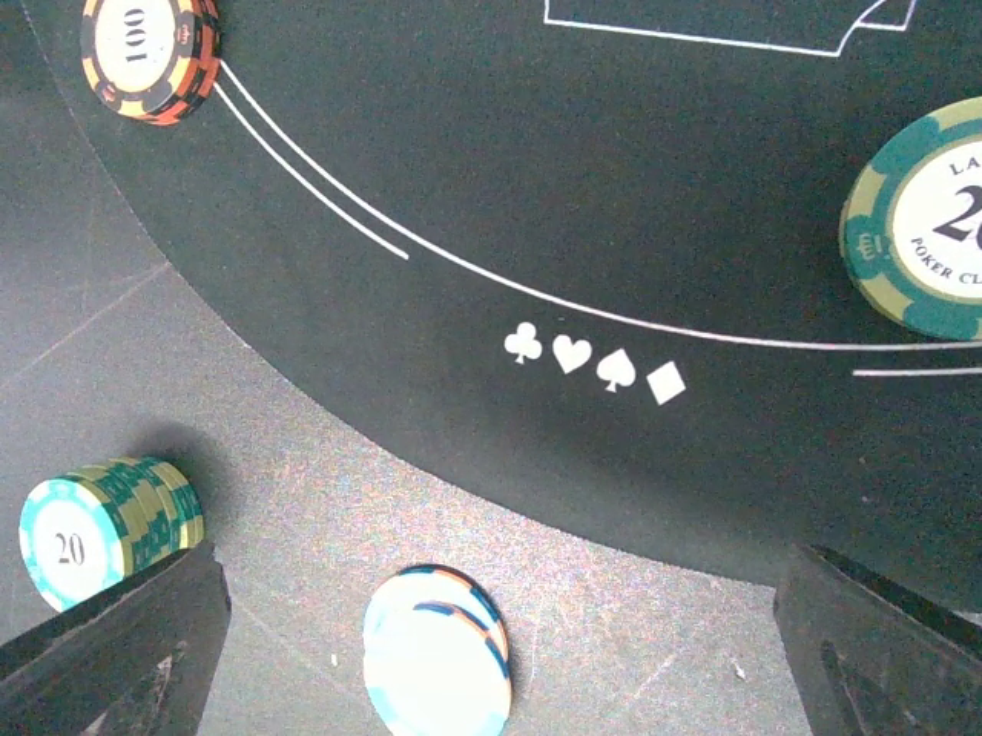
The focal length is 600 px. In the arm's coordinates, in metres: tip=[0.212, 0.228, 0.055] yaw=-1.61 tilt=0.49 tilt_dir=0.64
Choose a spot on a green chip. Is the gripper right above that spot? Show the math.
Green chip: at (921, 215)
Spot straight below the gripper: (563, 498)
Gap right in the picture ~ 0.064 m
Gap up in the picture ~ 0.059 m
Picture right, in the arm's axes = (cos(yaw), sin(yaw)) = (cos(-1.61), sin(-1.61)) = (-0.039, -0.999)
Picture up, in the arm's axes = (-sin(yaw), cos(yaw)) = (0.999, -0.039)
Move = gap right * picture right + gap up * picture up = 0.064 * (-0.039, -0.999) + 0.059 * (0.999, -0.039) = (0.056, -0.066) m
New position = tip + move = (0.212, 0.228) + (0.056, -0.066) = (0.268, 0.162) m
Length of the move = sqrt(0.056**2 + (-0.066)**2) = 0.087 m
Lined up (within 0.02 m)? 0.087 >= 0.02, so no
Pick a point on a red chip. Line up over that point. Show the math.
Red chip: at (146, 54)
Spot straight below the gripper: (563, 498)
Gap right in the picture ~ -0.106 m
Gap up in the picture ~ 0.111 m
Picture right, in the arm's axes = (cos(yaw), sin(yaw)) = (cos(-1.61), sin(-1.61)) = (-0.039, -0.999)
Picture up, in the arm's axes = (-sin(yaw), cos(yaw)) = (0.999, -0.039)
Move = gap right * picture right + gap up * picture up = -0.106 * (-0.039, -0.999) + 0.111 * (0.999, -0.039) = (0.115, 0.102) m
New position = tip + move = (0.212, 0.228) + (0.115, 0.102) = (0.327, 0.330) m
Length of the move = sqrt(0.115**2 + 0.102**2) = 0.154 m
Lined up to begin with (within 0.02 m)? 0.154 >= 0.02, so no
